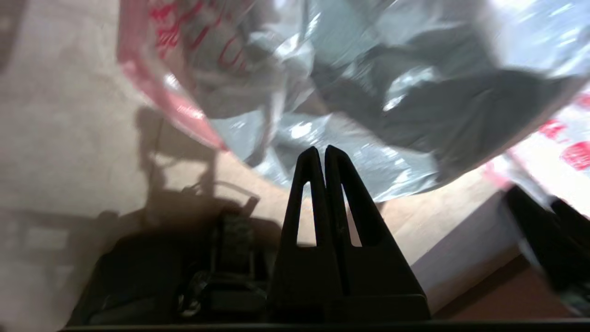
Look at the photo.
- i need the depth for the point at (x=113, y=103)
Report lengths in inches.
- 17.7 in.
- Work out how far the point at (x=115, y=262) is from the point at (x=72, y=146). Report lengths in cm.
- 23.8 cm.
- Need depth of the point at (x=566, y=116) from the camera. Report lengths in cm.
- 42.8 cm.
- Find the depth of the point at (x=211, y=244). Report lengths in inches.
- 22.3 in.
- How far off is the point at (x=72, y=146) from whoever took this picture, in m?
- 0.486 m.
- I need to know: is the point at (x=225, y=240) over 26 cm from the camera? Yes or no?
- Yes.
